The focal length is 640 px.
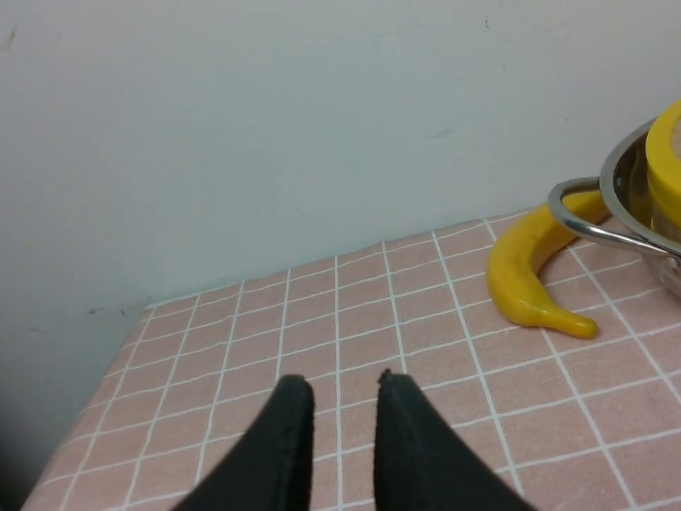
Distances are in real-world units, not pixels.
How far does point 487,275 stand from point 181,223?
0.254 meters

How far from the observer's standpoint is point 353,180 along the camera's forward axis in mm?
525

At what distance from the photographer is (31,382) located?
0.599 meters

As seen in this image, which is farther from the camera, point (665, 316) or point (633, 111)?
point (633, 111)

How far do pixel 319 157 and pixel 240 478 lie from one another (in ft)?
1.465

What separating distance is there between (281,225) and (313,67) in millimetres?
134

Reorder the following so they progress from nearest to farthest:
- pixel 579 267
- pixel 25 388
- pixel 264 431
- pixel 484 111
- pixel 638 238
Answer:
pixel 264 431, pixel 638 238, pixel 579 267, pixel 484 111, pixel 25 388

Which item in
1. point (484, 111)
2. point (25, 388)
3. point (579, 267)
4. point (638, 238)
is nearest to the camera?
point (638, 238)

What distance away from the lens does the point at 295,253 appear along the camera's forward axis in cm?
55.5

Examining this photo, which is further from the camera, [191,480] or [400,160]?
[400,160]

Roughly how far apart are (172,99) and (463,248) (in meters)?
0.250

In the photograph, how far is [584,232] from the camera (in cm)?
34.8

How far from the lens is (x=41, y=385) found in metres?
0.601

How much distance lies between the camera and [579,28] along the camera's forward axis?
1.575 ft

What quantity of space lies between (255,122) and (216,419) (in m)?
0.224

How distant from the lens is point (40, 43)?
1.480ft

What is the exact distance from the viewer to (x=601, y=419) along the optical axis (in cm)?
32.6

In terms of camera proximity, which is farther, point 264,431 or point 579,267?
point 579,267

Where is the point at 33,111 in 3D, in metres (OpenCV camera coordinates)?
(-0.227, -0.106, 0.474)

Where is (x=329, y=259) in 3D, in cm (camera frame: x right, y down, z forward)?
(-1.0, 0.3, 55.3)

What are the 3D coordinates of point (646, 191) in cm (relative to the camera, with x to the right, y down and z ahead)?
(19.0, -4.0, 40.4)

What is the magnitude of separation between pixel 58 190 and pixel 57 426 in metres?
0.261

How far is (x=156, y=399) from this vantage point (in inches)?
17.64
